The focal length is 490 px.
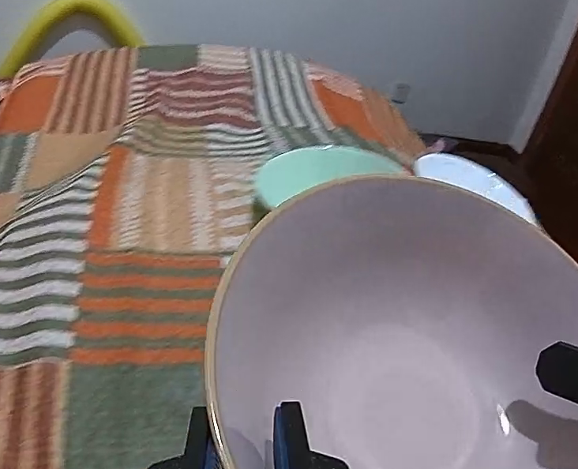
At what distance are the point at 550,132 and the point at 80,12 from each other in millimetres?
2092

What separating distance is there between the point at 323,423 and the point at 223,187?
35.3cm

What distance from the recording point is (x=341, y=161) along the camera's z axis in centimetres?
47.9

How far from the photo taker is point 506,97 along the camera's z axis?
7.168ft

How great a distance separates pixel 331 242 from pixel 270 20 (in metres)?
1.575

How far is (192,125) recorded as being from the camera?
630mm

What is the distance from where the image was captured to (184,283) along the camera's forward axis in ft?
1.239

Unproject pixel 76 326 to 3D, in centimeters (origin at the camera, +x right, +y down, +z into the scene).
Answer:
(-15.4, 6.4, 32.3)

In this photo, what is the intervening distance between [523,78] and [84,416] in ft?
8.040

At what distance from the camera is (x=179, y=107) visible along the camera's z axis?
67.0cm

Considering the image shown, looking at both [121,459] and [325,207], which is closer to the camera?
[325,207]

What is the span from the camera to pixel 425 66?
6.272 feet

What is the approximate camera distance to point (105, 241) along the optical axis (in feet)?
1.283

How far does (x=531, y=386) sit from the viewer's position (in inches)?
6.58

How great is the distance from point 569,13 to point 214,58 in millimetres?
2023

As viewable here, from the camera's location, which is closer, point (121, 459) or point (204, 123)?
point (121, 459)

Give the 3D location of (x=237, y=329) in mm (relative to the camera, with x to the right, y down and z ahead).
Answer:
(-13, 25, 125)

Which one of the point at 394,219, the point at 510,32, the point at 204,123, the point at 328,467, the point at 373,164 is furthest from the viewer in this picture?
the point at 510,32

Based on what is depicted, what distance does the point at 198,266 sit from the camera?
0.396 meters

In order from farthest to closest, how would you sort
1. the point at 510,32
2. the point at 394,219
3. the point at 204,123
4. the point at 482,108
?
the point at 482,108
the point at 510,32
the point at 204,123
the point at 394,219

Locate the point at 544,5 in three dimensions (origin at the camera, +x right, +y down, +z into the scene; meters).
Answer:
(1.204, -1.104, 1.878)

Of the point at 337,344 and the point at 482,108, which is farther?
the point at 482,108

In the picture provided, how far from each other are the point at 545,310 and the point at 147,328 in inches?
10.40
